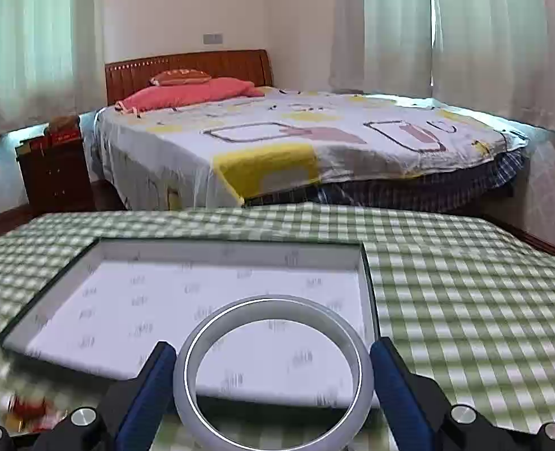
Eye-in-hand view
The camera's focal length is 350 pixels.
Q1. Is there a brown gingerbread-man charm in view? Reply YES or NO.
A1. NO

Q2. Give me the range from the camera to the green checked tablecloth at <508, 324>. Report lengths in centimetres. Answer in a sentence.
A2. The camera is 28.4 cm from the green checked tablecloth at <508, 324>.

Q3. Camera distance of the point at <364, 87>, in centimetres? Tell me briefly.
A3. 191.9 cm, roughly.

